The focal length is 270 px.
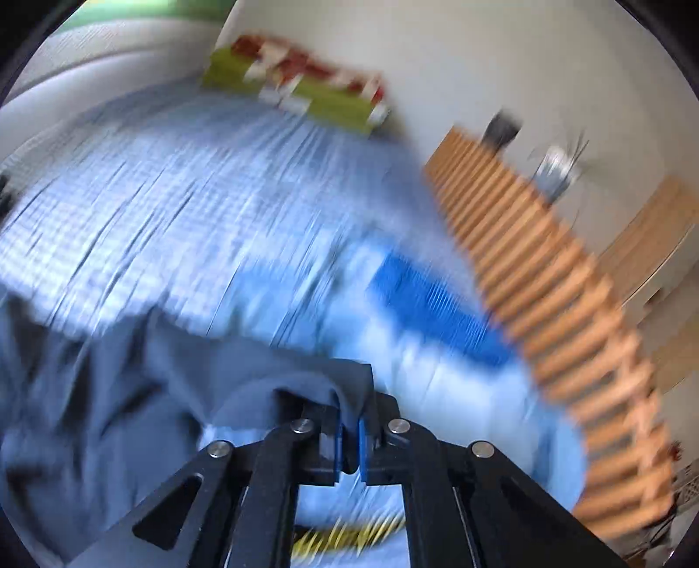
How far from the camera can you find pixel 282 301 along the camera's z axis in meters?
0.290

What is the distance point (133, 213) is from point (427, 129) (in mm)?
1455

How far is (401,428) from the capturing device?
7.4 centimetres

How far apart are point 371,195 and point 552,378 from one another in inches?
22.63

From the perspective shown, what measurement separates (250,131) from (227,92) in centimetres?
50.4

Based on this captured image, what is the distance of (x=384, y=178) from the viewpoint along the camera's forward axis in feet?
2.506

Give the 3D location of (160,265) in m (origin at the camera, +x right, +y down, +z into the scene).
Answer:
(-0.226, -0.046, 0.262)

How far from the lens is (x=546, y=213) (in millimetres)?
442

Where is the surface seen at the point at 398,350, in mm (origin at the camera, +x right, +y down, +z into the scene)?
(47, 45, 264)

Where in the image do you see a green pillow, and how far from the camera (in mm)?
(306, 88), 806 mm

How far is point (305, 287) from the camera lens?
30.2 centimetres

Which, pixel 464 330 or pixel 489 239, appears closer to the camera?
pixel 464 330

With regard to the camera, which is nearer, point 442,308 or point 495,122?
point 442,308

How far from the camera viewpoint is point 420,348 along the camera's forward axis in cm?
27.4

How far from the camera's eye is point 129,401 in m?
0.158

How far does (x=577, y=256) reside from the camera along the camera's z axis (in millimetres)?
358

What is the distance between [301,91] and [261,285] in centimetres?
97.8

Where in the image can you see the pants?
(109, 393)

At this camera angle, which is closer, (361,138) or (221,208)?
(221,208)
